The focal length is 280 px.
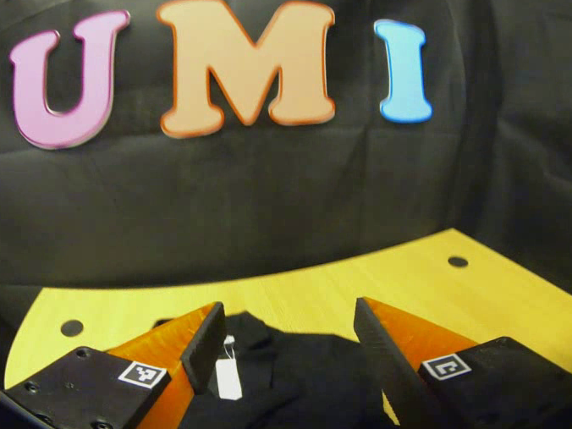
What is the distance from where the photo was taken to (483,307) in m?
0.39

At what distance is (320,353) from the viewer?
0.34m

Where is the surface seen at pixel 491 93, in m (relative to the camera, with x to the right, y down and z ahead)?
(0.515, -0.322, 0.452)

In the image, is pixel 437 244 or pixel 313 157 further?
pixel 437 244

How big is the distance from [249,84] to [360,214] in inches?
15.79

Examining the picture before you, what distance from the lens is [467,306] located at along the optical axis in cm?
40.3

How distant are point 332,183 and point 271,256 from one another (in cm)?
23.1

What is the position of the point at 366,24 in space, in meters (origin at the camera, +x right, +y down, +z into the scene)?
(0.173, -0.446, 0.406)

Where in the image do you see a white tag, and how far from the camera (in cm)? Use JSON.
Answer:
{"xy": [229, 377], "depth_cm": 29.2}

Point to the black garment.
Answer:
(294, 397)

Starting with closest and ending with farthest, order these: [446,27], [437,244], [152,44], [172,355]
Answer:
[172,355] → [152,44] → [446,27] → [437,244]

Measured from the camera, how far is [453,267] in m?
0.53

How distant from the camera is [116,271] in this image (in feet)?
1.56

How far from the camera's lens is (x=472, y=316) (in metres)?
0.38

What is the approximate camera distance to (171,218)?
48.3 cm

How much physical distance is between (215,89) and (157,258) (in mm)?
390

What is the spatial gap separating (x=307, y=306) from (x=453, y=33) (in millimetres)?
744

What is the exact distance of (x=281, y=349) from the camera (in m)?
0.35

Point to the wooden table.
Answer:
(504, 305)

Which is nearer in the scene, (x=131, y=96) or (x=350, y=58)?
(x=131, y=96)
